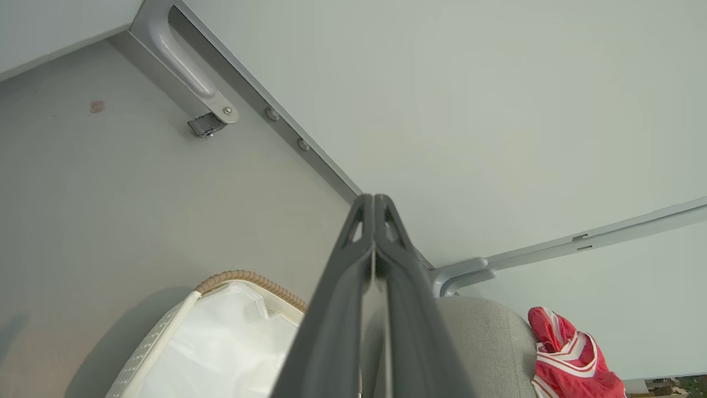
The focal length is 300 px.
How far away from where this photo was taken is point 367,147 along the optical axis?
677 millimetres

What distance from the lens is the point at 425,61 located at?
0.519 metres

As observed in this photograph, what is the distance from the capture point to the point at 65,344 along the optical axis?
0.345m

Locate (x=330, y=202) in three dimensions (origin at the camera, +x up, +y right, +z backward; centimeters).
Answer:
(-0.7, -5.9, -79.0)

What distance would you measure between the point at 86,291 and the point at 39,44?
0.296 metres

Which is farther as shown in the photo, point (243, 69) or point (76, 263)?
point (243, 69)

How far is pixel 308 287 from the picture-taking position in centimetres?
64.1

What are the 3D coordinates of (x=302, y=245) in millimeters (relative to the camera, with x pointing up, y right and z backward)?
(-103, -111, -668)

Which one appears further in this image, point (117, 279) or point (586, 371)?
point (586, 371)

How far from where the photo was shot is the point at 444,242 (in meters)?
0.848

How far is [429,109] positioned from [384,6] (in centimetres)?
20.2

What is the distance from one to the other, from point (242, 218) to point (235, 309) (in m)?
0.212

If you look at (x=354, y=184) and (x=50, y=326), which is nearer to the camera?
(x=50, y=326)

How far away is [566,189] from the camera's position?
64.3cm

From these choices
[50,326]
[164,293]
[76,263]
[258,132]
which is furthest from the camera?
[258,132]

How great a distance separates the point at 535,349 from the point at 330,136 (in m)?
0.592

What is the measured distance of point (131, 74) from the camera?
1.655 feet

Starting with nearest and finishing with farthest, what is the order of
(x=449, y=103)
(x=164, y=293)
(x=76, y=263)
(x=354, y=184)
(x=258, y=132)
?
(x=76, y=263) → (x=164, y=293) → (x=449, y=103) → (x=258, y=132) → (x=354, y=184)

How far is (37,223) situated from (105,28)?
0.274 meters

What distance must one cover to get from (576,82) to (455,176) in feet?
0.948

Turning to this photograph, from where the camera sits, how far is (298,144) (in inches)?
30.33

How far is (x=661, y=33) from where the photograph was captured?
404mm

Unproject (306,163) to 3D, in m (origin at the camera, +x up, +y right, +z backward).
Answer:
(0.091, -0.119, -0.769)
